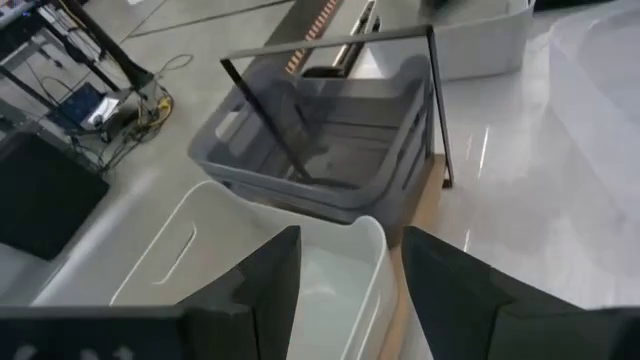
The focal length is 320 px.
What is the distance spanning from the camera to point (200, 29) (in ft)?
11.295

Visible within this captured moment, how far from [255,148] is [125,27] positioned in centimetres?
498.2

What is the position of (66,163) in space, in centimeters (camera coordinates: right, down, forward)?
(-165.1, -12.8, 206.3)

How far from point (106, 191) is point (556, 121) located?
2.649 metres

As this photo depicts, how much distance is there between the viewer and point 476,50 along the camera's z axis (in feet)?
1.254

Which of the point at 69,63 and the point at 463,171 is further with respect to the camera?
the point at 69,63

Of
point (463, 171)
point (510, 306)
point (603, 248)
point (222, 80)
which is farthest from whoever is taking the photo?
point (222, 80)

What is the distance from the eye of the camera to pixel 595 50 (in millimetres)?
330

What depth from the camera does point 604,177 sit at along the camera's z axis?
11.22 inches

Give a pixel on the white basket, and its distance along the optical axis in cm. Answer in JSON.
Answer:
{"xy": [335, 285], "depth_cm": 32.4}

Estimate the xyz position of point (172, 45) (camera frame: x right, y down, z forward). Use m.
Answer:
(-1.626, -1.491, 3.475)

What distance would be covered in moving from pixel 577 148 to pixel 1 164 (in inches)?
102.05

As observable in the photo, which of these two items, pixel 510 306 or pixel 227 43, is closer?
pixel 510 306

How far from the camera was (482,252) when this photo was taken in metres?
0.291

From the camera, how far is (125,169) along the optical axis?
2.356 meters

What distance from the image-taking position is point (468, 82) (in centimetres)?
41.4

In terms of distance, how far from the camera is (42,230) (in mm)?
2014

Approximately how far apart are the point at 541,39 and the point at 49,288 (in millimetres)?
2545
